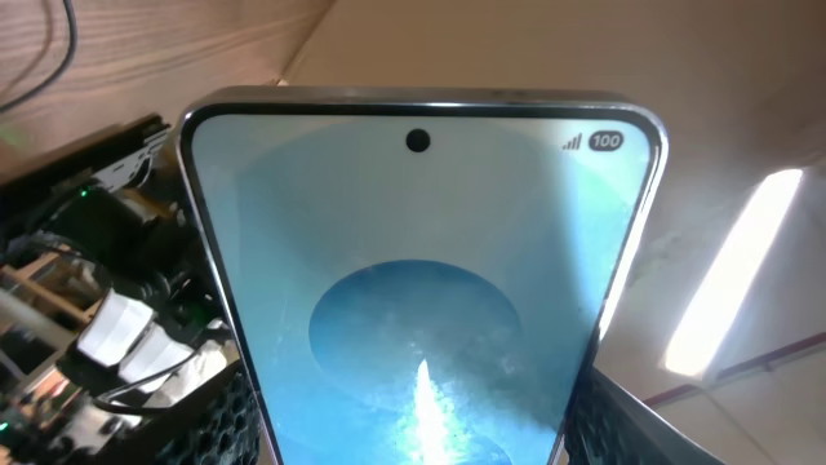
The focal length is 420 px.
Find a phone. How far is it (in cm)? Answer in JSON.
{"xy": [420, 217], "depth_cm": 6.7}
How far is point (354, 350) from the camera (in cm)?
8.2
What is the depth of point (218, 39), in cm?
48.2
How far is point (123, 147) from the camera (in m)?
0.448
